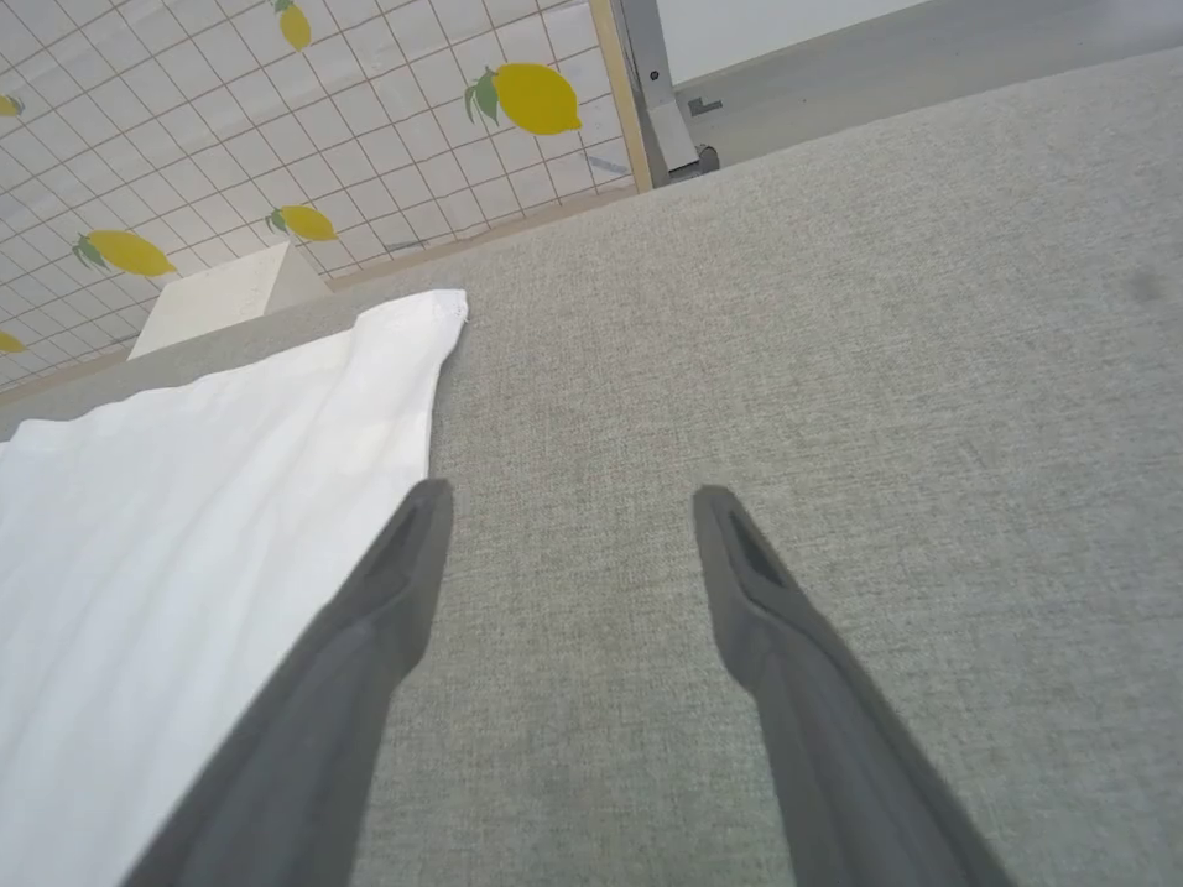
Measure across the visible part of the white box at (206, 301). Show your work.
Real size ≈ 24.5 cm
Opposite edges: (146, 321), (312, 266)
Size in the image = √((312 - 146)² + (321 - 266)²) = 175 px
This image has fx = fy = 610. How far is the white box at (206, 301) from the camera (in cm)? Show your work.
Distance from the camera = focal length · real size / size in the image = 610 · 24.5 / 175 = 85.4 cm
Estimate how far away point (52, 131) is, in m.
0.688
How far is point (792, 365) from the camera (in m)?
0.178
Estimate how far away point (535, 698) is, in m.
0.145
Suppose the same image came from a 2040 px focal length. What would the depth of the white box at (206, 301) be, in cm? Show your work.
Distance from the camera = focal length · real size / size in the image = 2040 · 24.5 / 175 = 285.6 cm
